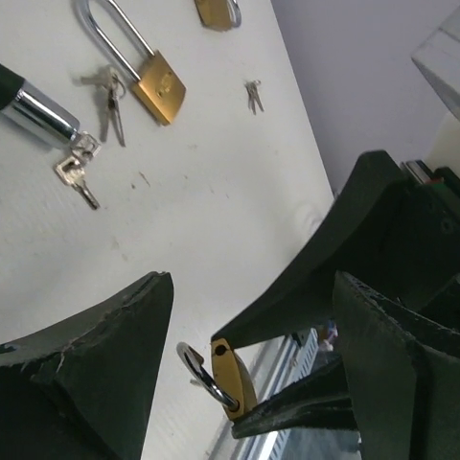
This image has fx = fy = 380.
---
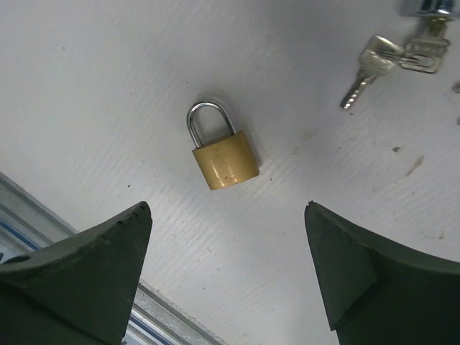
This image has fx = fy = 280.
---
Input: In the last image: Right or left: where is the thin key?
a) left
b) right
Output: b
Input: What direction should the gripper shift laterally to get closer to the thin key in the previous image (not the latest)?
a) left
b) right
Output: a
